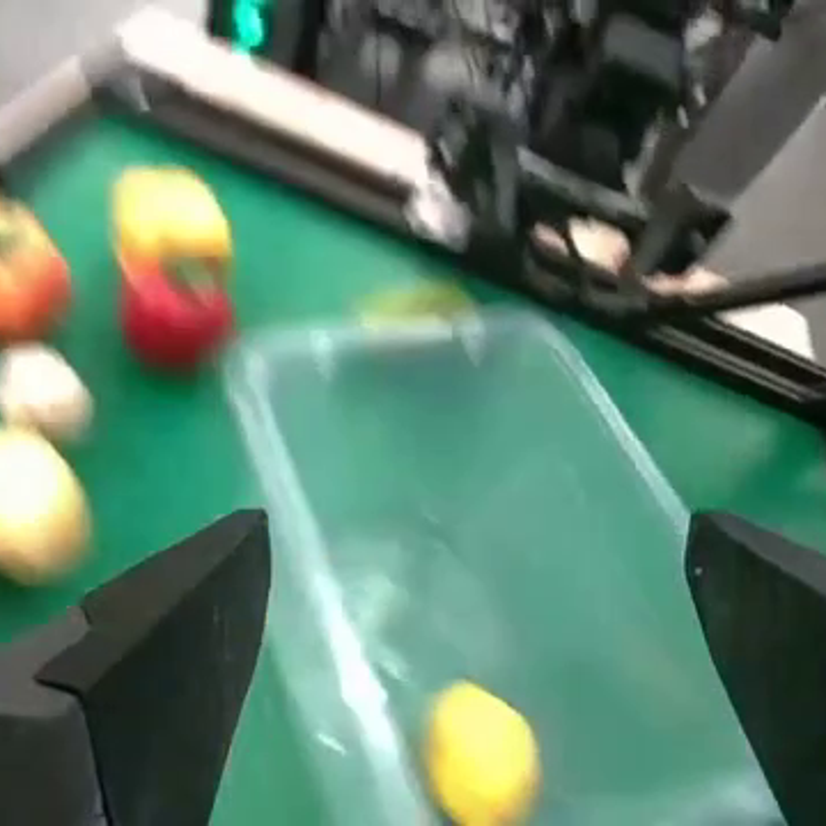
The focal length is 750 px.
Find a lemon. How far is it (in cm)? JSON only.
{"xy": [485, 769], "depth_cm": 35.8}
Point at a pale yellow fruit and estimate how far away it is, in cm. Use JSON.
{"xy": [14, 489], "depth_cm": 35.5}
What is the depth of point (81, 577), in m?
0.391
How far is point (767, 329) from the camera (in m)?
0.743
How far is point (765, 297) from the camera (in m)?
0.625
